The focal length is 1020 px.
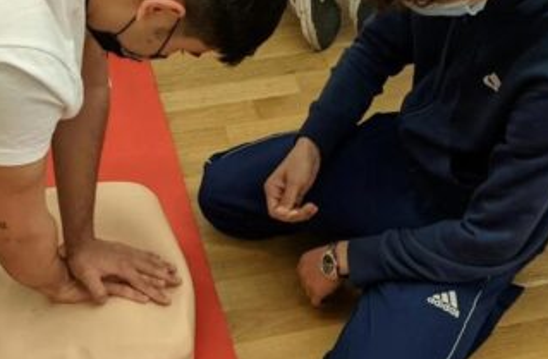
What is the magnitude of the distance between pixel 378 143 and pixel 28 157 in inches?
27.1

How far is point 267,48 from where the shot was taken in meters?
2.13

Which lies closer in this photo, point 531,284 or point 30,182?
point 30,182

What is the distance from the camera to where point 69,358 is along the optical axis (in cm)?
139

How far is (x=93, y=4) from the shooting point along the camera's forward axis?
1.10 metres

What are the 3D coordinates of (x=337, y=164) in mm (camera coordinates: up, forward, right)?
(25, 1629, 102)

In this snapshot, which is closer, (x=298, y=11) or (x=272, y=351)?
(x=272, y=351)

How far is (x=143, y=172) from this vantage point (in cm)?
185

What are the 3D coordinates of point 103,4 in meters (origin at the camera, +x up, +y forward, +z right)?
(0.19, 1.09, -0.18)

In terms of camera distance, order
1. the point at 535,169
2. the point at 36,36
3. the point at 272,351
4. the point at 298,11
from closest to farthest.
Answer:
the point at 36,36, the point at 535,169, the point at 272,351, the point at 298,11

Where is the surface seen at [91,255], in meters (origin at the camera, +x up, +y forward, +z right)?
(-0.11, 1.46, -0.26)

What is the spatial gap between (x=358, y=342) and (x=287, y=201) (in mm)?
255

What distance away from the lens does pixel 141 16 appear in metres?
1.07

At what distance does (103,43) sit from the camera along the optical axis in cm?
119

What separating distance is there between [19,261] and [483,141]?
645 millimetres

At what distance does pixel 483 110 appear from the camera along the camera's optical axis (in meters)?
1.38

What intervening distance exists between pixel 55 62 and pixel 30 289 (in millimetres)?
519

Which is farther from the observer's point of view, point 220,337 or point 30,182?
point 220,337

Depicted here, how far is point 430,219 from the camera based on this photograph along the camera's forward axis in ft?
5.02

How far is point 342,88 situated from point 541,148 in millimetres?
410

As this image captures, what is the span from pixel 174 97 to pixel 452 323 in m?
0.81

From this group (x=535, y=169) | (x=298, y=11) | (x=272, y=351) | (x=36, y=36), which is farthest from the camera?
(x=298, y=11)

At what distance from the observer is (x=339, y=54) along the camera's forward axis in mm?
2109
